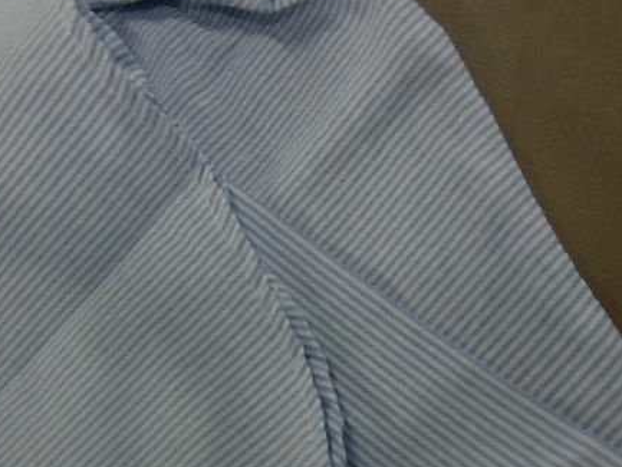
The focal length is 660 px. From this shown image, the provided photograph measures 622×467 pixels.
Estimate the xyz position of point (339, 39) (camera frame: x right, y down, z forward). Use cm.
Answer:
(0.8, -5.5, 19.4)

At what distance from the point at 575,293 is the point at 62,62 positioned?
0.150 meters

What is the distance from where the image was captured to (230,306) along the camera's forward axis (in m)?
0.181

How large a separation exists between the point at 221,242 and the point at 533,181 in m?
0.084

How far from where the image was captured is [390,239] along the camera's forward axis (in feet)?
0.594

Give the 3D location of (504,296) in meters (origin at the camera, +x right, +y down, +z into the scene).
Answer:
(0.049, 0.016, 0.172)

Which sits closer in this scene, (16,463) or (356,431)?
(356,431)

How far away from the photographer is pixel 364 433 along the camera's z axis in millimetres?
174

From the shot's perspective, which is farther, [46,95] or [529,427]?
[46,95]

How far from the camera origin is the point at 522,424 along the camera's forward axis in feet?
0.533

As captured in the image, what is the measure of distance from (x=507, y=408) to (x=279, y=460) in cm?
6.1

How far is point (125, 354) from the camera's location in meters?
0.188

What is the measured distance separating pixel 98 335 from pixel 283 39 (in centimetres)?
10.3

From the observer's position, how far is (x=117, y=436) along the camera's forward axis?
186 millimetres

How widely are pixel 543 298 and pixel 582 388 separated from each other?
0.024 m

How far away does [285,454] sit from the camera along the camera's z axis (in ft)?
0.573

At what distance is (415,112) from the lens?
18.5 cm

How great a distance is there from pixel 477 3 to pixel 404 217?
63 millimetres

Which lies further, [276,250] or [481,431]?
[276,250]

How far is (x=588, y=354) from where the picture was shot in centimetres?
16.2

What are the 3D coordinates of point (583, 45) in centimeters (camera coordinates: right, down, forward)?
(7.1, -4.9, 17.8)
